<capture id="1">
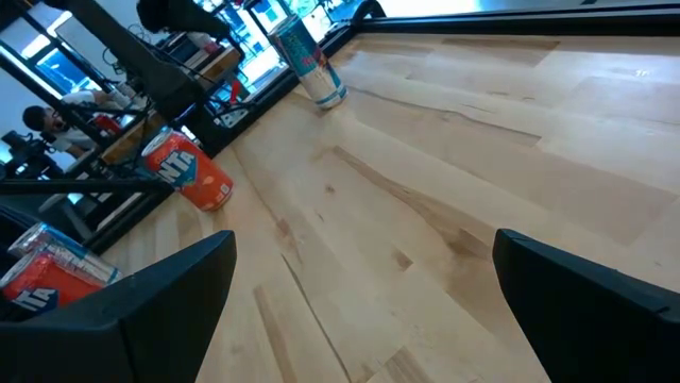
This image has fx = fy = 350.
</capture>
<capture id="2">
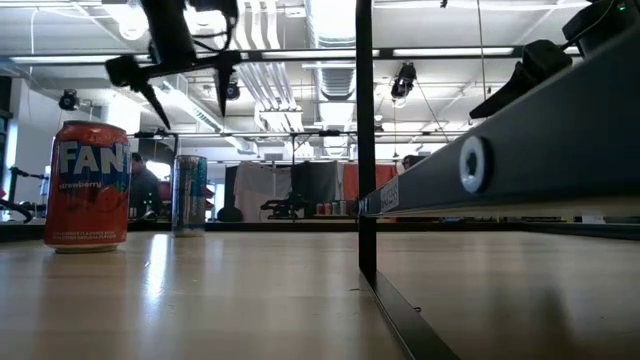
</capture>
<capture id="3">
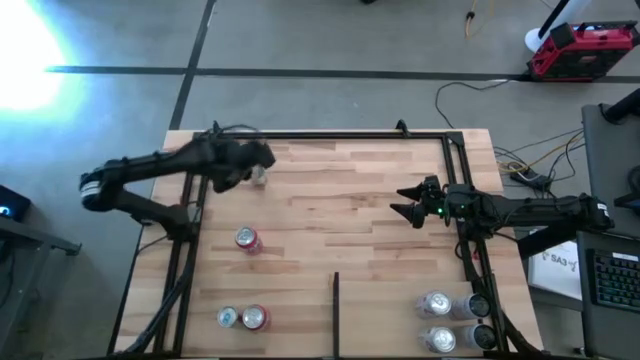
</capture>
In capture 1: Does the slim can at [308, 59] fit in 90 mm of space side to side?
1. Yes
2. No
1
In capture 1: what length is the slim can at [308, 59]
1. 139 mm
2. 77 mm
1
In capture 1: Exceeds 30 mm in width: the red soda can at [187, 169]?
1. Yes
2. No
1
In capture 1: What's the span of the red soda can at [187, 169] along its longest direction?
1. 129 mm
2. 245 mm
1
